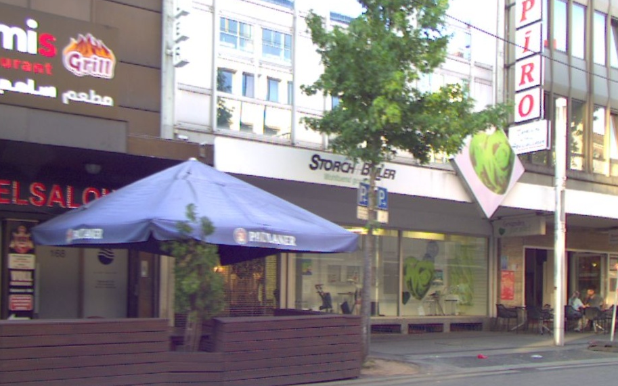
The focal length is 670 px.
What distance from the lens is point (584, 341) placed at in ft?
52.4

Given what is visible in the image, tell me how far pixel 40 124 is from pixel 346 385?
243 inches

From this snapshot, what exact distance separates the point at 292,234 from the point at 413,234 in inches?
516

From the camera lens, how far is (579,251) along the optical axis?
24261 mm

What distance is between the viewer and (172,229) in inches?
338

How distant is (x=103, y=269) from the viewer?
1393cm

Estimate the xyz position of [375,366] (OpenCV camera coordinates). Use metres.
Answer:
(1.16, 2.91, 11.47)

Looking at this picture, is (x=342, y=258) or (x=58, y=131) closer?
(x=58, y=131)

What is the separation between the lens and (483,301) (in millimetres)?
20372

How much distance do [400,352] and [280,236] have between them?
185 inches

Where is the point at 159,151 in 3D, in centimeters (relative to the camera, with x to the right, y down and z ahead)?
(-264, -70, 1176)

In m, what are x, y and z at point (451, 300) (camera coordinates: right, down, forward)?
(4.38, 3.19, 20.58)

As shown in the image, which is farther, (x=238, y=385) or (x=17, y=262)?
(x=17, y=262)

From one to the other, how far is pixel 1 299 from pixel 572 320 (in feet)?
55.9

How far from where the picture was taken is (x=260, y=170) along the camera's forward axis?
12.8 meters

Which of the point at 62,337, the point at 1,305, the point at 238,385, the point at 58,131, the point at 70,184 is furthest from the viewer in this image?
the point at 70,184

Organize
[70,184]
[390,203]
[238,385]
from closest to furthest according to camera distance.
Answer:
1. [238,385]
2. [70,184]
3. [390,203]

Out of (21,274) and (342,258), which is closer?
(21,274)

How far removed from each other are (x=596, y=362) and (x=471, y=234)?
830 centimetres

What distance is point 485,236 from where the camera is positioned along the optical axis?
67.7 ft

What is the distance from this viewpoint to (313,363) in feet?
32.7

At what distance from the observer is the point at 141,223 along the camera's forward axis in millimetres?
8449

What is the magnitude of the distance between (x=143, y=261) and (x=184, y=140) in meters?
2.75
